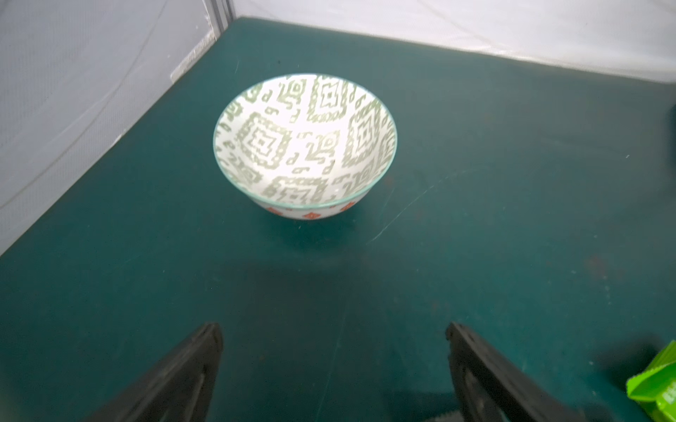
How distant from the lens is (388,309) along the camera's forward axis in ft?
0.485

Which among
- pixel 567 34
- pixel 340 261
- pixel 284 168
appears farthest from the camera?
pixel 567 34

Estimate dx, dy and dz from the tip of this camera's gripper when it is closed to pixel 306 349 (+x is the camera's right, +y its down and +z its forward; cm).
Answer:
(-1.6, 2.7, 3.9)

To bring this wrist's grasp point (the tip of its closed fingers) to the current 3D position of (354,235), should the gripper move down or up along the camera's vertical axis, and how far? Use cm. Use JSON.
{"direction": "up", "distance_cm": 2.9}

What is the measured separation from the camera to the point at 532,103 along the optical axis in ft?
0.886

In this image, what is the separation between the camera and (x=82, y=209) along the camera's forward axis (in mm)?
179

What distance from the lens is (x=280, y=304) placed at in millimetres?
147

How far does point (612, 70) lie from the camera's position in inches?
12.44

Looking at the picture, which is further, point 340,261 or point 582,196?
point 582,196

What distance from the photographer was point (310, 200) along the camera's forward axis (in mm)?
178

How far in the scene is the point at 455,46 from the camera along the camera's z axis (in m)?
0.338

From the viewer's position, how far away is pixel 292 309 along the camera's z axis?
0.477 ft

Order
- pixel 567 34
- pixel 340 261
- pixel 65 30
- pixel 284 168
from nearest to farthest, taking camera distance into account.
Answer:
1. pixel 340 261
2. pixel 284 168
3. pixel 65 30
4. pixel 567 34

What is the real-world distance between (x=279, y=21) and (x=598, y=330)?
1.548 ft

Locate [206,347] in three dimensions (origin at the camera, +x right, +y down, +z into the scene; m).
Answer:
(-0.047, 0.049, 0.086)

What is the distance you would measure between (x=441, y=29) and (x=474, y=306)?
0.346 m

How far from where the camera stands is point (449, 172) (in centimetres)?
21.0

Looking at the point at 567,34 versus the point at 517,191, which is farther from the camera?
the point at 567,34

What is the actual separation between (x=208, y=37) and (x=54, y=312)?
38.5 cm

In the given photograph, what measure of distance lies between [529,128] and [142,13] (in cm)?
45.3

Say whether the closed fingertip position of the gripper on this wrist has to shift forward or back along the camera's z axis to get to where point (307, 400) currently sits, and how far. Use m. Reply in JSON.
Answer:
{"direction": "forward", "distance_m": 0.027}

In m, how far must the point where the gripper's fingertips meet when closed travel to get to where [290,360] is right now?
0.053

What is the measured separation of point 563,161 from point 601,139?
0.216 ft

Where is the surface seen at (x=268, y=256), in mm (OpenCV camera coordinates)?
(-46, 33, 163)

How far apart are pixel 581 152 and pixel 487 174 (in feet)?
0.360

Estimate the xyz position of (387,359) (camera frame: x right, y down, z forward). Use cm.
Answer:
(3.0, 8.2, 13.4)
